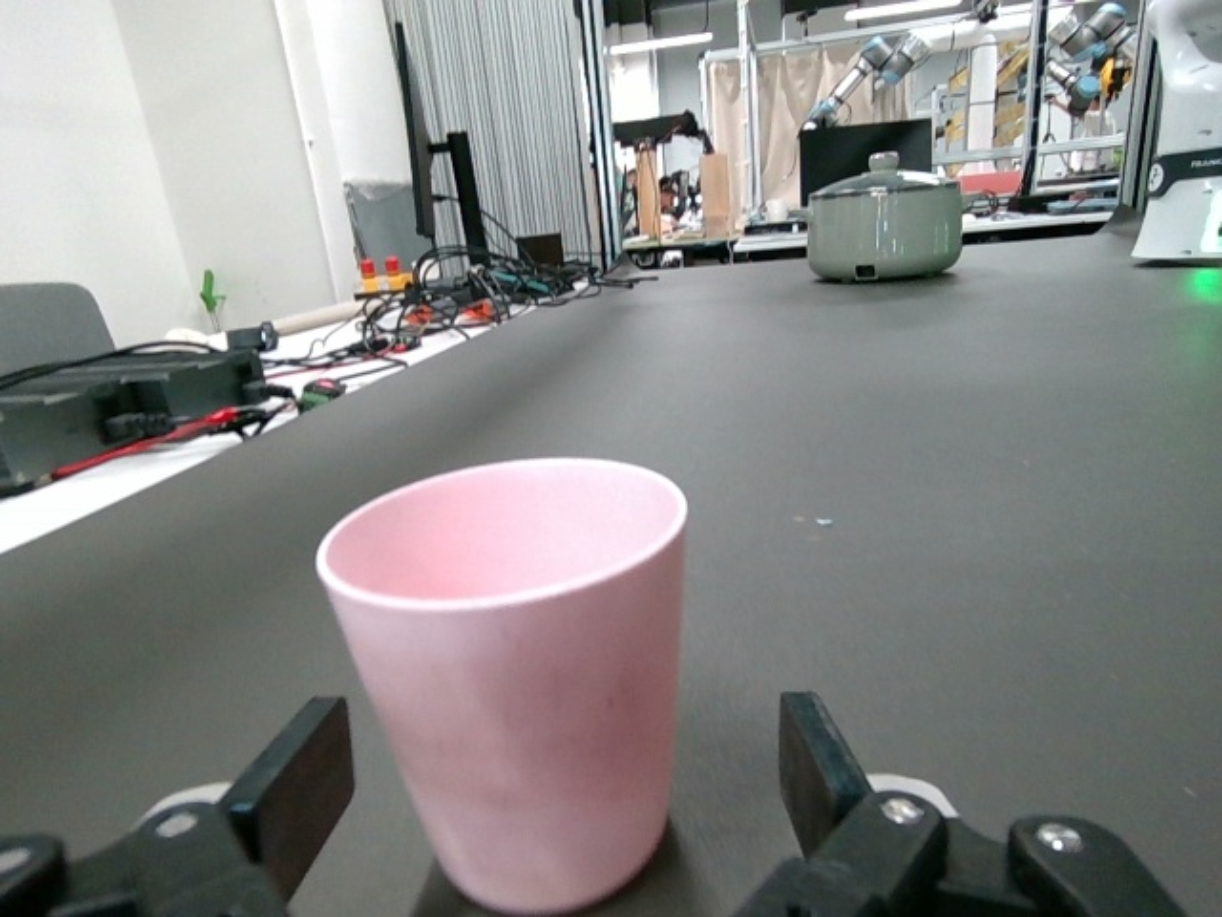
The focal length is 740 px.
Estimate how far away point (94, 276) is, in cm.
243.0
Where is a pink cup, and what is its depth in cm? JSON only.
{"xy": [499, 734], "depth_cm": 13.6}
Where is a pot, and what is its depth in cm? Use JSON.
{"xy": [884, 224], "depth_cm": 114.3}
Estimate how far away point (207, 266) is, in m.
2.779
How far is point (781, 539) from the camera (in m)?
0.325
